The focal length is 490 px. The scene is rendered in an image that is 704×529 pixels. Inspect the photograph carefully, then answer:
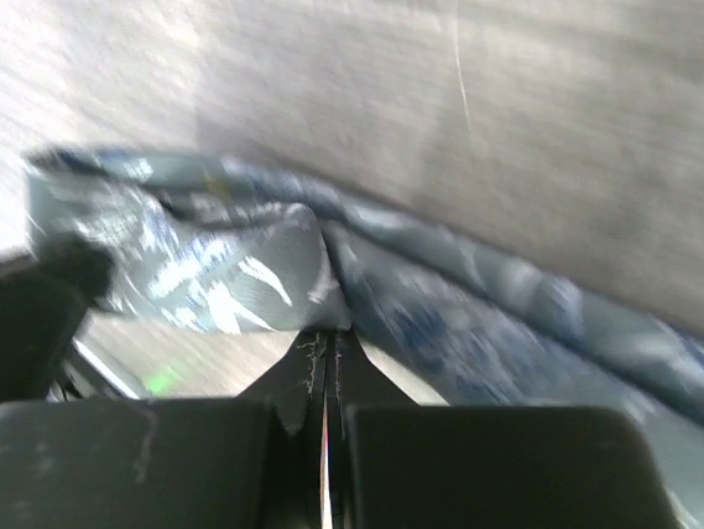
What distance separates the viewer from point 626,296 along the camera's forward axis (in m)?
0.096

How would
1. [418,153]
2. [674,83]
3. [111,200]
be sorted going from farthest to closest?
[111,200], [418,153], [674,83]

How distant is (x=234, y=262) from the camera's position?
11.4 centimetres

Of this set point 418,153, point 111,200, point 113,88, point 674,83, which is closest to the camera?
point 674,83

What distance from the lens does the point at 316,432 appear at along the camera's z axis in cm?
7.2

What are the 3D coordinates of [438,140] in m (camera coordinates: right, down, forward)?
(0.019, -0.027, 0.106)

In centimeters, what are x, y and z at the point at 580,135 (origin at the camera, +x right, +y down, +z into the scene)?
(4.2, -2.3, 8.9)

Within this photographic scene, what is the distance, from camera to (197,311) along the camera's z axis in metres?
0.126

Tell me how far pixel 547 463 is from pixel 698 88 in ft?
0.238

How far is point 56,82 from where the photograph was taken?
0.629 ft

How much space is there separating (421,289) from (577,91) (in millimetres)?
52

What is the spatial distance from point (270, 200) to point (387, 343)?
4.9 cm

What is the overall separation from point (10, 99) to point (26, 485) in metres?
0.256

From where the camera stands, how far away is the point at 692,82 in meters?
0.077

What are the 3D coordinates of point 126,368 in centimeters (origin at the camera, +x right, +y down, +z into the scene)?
(-13.6, 6.3, 28.6)

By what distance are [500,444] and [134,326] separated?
252mm

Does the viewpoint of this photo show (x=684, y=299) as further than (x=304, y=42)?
No

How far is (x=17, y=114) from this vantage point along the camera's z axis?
0.225m

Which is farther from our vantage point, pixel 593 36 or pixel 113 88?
pixel 113 88

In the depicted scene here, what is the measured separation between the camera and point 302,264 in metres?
0.116

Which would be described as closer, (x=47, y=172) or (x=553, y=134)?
(x=553, y=134)

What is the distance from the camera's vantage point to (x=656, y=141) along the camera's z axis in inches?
3.25

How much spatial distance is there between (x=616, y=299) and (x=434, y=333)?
39 millimetres
